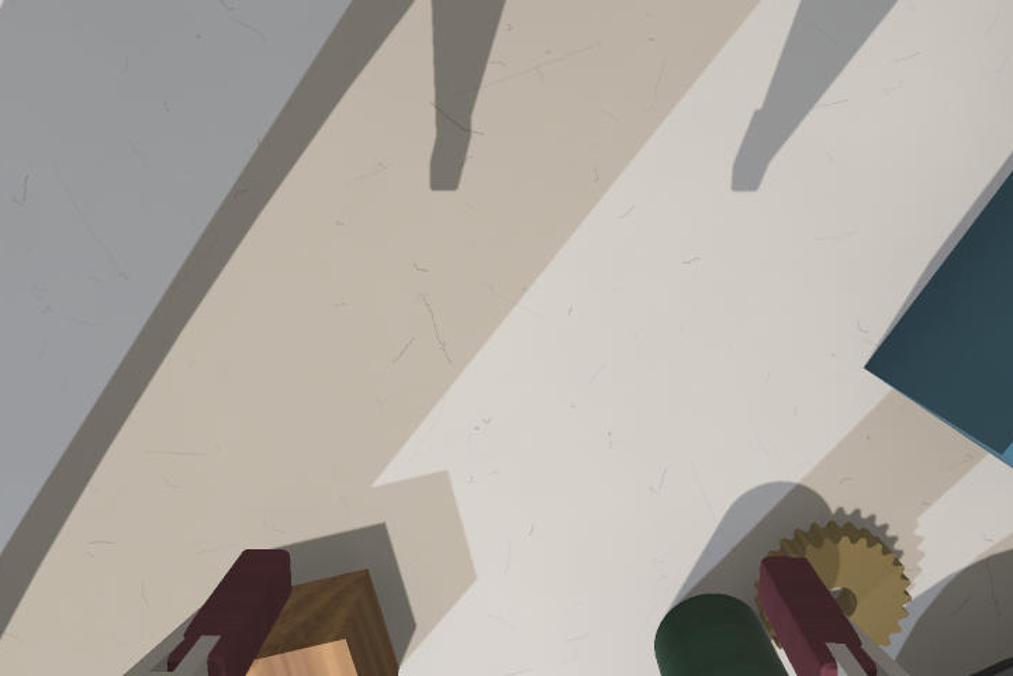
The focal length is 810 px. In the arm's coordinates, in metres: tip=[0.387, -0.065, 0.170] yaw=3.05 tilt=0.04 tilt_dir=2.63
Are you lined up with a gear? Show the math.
Gear: pixel (856, 572)
Going straight down, the gripper lands at: (516, 368)
Error right in the picture ≈ 0.097 m
Error up in the picture ≈ -0.056 m
Picture right, in the arm's axes = (cos(yaw), sin(yaw)) = (cos(3.05), sin(3.05)) = (-0.996, 0.091)
Picture up, in the arm's axes = (-sin(yaw), cos(yaw)) = (-0.091, -0.996)
Move = error right × picture right + error up × picture up = 0.097 × (-0.996, 0.091) + (-0.056) × (-0.091, -0.996) = (-0.092, 0.065) m
New position = tip + move = (0.387, -0.065) + (-0.092, 0.065) = (0.295, 0.000) m
Distance to move = √((-0.092)² + 0.065²) = 0.113 m
Lined up (within 0.02 m)? 0.113 ≥ 0.02, so no
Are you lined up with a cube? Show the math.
Cube: pixel (329, 633)
Going straight down, the gripper lands at: (516, 368)
Error right in the picture ≈ -0.047 m
Error up in the picture ≈ -0.061 m
Picture right, in the arm's axes = (cos(yaw), sin(yaw)) = (cos(3.05), sin(3.05)) = (-0.996, 0.091)
Picture up, in the arm's axes = (-sin(yaw), cos(yaw)) = (-0.091, -0.996)
Move = error right × picture right + error up × picture up = -0.047 × (-0.996, 0.091) + (-0.061) × (-0.091, -0.996) = (0.052, 0.056) m
New position = tip + move = (0.387, -0.065) + (0.052, 0.056) = (0.439, -0.009) m
Distance to move = √(0.052² + 0.056²) = 0.076 m
Lined up (within 0.02 m)? 0.076 ≥ 0.02, so no
